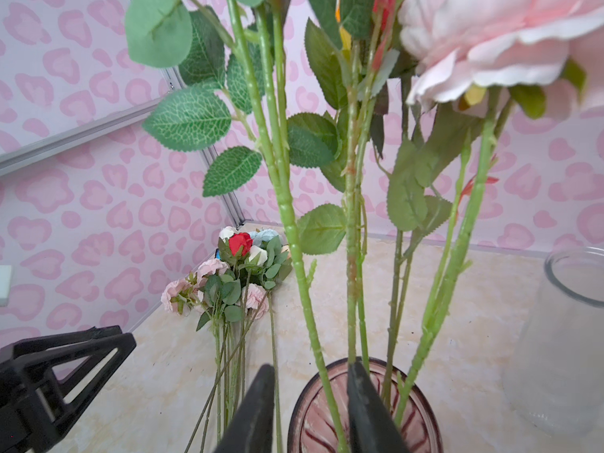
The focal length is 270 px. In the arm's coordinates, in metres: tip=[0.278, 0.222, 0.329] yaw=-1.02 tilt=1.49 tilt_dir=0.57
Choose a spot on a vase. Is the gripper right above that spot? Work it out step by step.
Vase: at (312, 440)
Going straight down, the gripper lands: below the picture
Error right in the picture ≈ -0.030 m
Error up in the picture ≈ 0.033 m
Picture right, in the arm's axes = (cos(yaw), sin(yaw)) = (cos(-1.02), sin(-1.02)) = (0.523, -0.852)
Picture up, in the arm's axes = (-sin(yaw), cos(yaw)) = (0.852, 0.523)
Move = error right × picture right + error up × picture up = -0.030 × (0.523, -0.852) + 0.033 × (0.852, 0.523) = (0.012, 0.043) m
New position = tip + move = (0.278, 0.222) + (0.012, 0.043) = (0.290, 0.265) m
Length of the move = √(0.012² + 0.043²) = 0.045 m
Lined up (within 0.02 m)? 0.045 ≥ 0.02, so no
